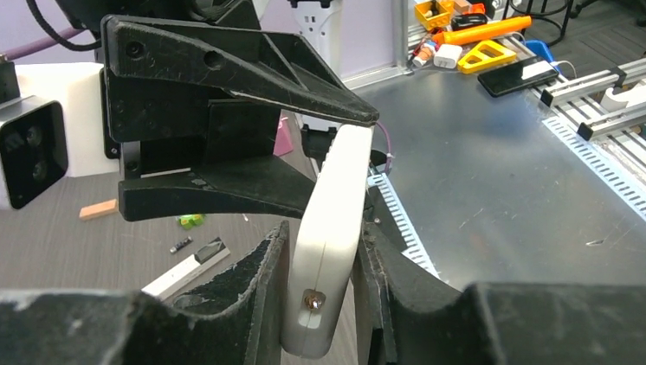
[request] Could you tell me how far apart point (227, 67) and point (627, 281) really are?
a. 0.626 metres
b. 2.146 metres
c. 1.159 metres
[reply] a. 0.626 metres
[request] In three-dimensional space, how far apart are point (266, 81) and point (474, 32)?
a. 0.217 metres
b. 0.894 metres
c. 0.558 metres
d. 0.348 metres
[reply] b. 0.894 metres
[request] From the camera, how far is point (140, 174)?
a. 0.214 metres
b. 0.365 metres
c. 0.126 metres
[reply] a. 0.214 metres
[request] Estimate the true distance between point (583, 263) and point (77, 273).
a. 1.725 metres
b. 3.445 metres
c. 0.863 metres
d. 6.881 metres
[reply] c. 0.863 metres
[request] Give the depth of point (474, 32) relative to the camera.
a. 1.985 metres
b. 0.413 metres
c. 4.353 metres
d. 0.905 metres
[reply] d. 0.905 metres
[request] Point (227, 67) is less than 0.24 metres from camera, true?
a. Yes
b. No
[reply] a. Yes
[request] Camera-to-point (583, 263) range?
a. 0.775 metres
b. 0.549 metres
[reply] b. 0.549 metres
